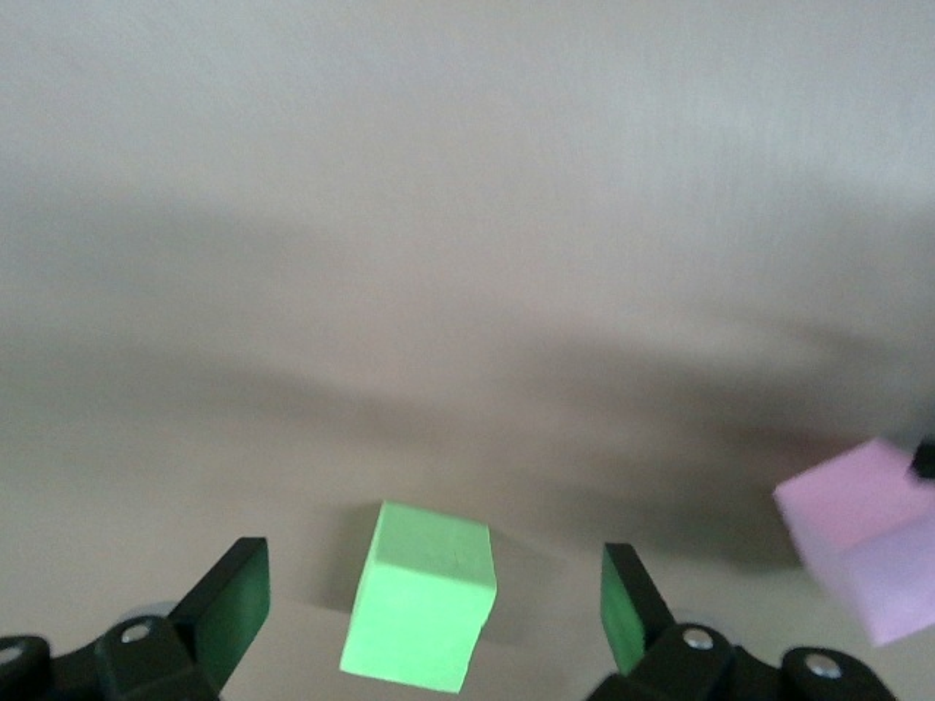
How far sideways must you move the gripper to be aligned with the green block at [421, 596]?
About 1.3 cm to the left, I think.
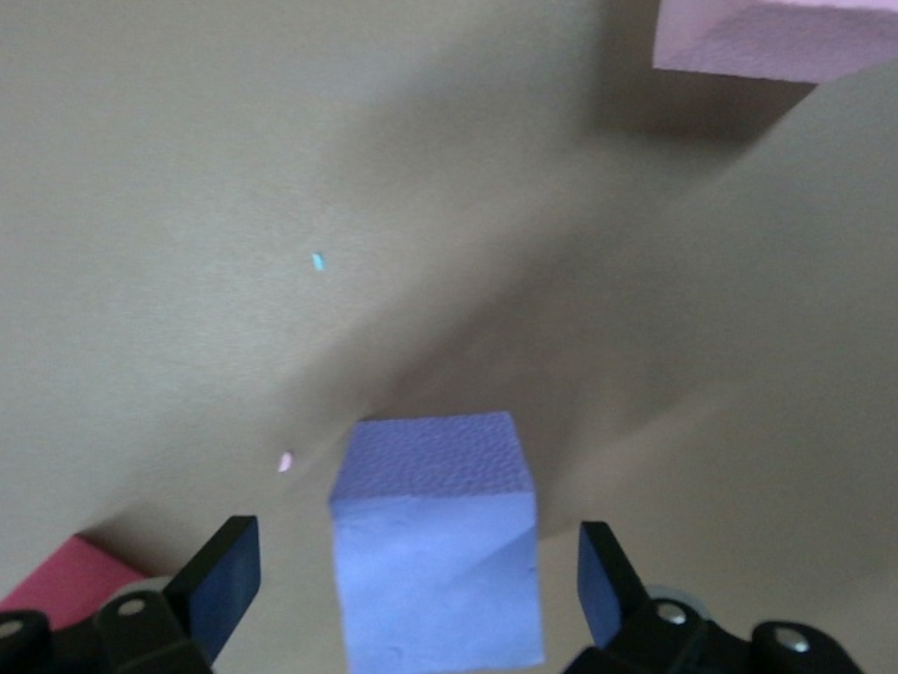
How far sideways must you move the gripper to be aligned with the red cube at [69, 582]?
About 13.1 cm to the left, I think.
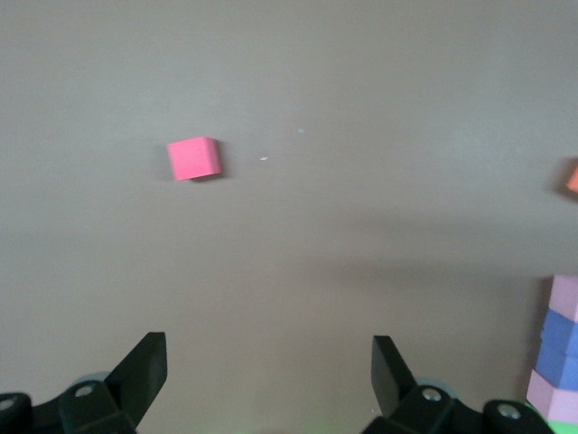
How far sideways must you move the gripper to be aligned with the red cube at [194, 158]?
About 14.2 cm to the left, I think.
